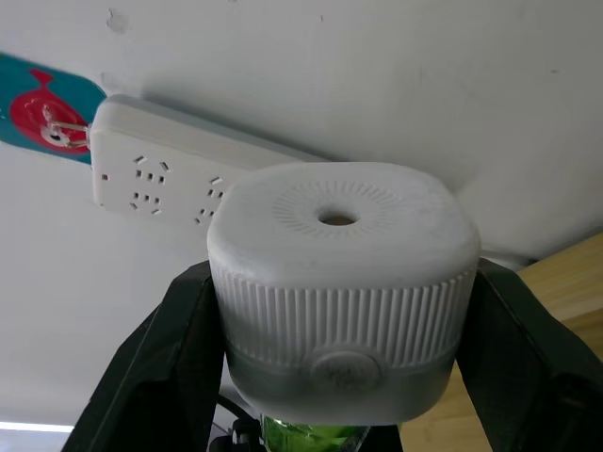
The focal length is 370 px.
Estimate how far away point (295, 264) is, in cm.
6.5
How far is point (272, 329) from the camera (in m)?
0.07
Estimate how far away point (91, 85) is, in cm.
20.2
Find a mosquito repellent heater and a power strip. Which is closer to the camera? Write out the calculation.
Mosquito repellent heater: pixel (344, 263), depth ≈ 6.4 cm
Power strip: pixel (166, 164), depth ≈ 21.6 cm
Comparison: 6.4 < 21.6
Closer to the camera: mosquito repellent heater
